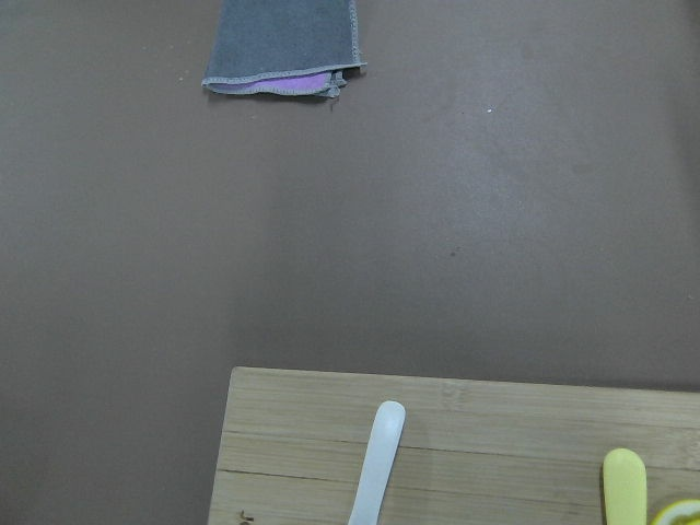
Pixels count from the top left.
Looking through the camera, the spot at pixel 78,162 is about 42.9 cm away.
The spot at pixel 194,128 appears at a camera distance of 42.5 cm.
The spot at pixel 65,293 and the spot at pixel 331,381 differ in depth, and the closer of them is the spot at pixel 331,381.
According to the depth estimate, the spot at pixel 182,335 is 36.2 cm from the camera.
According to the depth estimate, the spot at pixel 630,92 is 38.1 cm from the camera.
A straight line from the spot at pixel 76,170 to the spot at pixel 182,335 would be 18.3 cm long.
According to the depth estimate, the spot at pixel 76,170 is 42.7 cm from the camera.
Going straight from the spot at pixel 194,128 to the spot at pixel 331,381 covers 24.6 cm.
